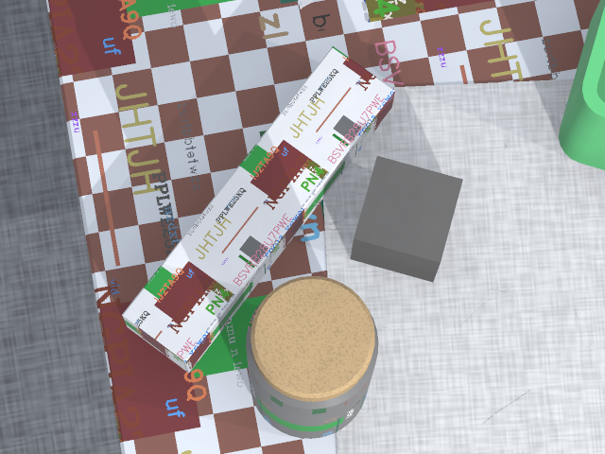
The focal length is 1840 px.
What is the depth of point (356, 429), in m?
1.023
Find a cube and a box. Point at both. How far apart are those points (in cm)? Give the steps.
Cube: at (406, 218), depth ≈ 100.3 cm
Box: at (259, 209), depth ≈ 101.6 cm
Difference in the image plane ≈ 8.0 cm
Depth difference = 101.6 − 100.3 = 1.3 cm
Straight-line distance = √(difference in the image plane² + depth difference²) = √(8.0² + 1.3²) = 8.1 cm
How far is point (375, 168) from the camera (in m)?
1.010
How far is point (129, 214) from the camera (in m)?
1.053
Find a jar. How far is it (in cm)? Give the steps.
Position in the image: (311, 356)
Edge pixels: (247, 357), (376, 357)
Span in pixels = 376 − 247 = 129 px
Actual span ≈ 6.4 cm
Depth = focal length × actual span ÷ span in pixels = 1840 × 6.4 ÷ 129 = 91.3 cm
